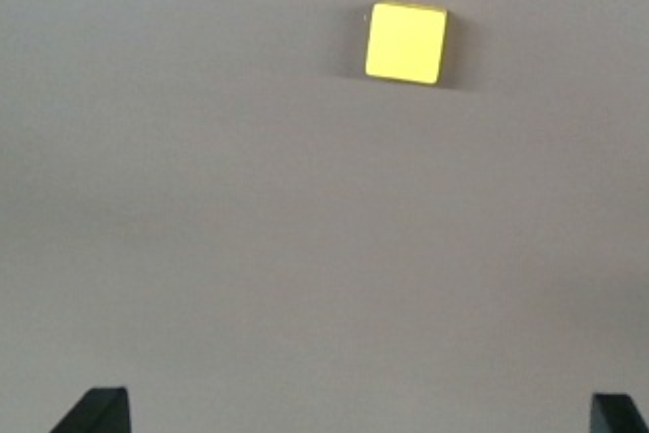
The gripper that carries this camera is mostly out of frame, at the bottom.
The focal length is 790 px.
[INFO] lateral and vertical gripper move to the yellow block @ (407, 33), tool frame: 0.2 in right, 3.2 in up
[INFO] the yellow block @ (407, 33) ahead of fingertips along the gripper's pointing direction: 15.3 in
